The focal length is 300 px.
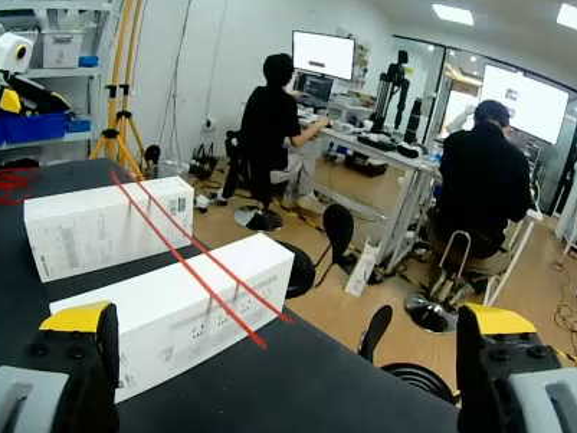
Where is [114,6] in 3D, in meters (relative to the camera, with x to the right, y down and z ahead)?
(-1.087, -1.245, 1.296)

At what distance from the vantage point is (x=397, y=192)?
3.532m

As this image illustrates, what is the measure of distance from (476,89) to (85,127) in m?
5.937

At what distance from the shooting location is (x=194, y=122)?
110.36 inches

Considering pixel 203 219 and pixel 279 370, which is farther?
pixel 203 219

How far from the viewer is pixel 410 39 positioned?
15.946ft

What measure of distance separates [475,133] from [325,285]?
45.05 inches

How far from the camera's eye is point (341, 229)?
41.14 inches

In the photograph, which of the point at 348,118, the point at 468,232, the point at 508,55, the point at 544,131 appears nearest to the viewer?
the point at 468,232

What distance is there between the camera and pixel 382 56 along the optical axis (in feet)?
16.634

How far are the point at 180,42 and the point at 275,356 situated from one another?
8.927 feet

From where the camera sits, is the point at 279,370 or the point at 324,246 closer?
the point at 279,370

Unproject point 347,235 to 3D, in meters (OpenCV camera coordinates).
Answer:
(0.193, 0.063, 0.986)

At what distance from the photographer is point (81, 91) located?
1.775 metres

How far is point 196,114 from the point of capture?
2.771m

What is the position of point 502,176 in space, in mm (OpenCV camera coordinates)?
(899, -139, 1034)

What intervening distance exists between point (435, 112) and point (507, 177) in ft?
16.211

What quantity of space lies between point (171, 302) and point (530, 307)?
8.129 ft

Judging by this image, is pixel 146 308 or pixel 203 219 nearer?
pixel 146 308

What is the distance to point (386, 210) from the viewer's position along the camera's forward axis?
9.757 feet

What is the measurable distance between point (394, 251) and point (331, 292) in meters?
0.603

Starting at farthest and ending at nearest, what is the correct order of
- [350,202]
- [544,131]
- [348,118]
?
1. [350,202]
2. [348,118]
3. [544,131]

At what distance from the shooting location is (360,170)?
157.90 inches
